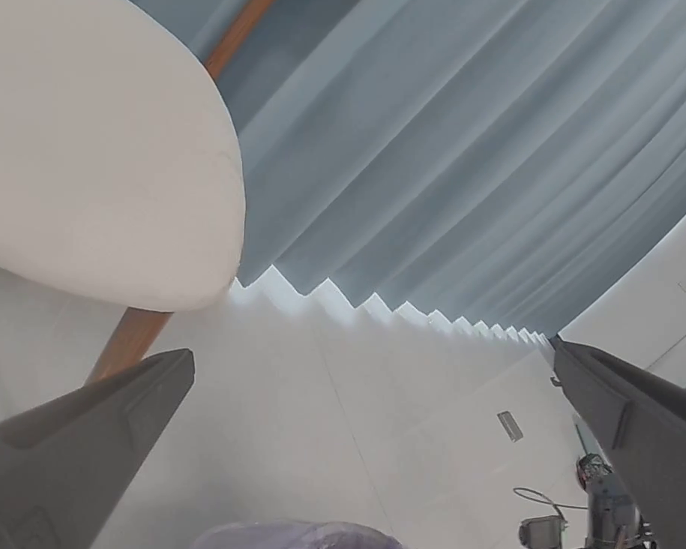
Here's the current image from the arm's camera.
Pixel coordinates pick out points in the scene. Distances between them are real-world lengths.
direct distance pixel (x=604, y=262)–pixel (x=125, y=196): 2312 mm.
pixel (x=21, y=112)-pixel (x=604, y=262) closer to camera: Pixel (x=21, y=112).
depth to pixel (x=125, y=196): 199 mm.
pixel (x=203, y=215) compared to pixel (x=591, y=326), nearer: Pixel (x=203, y=215).
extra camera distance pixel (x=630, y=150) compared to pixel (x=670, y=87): 198 mm.
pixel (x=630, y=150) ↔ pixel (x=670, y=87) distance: 264 mm.
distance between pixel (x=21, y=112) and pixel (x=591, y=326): 3042 mm.
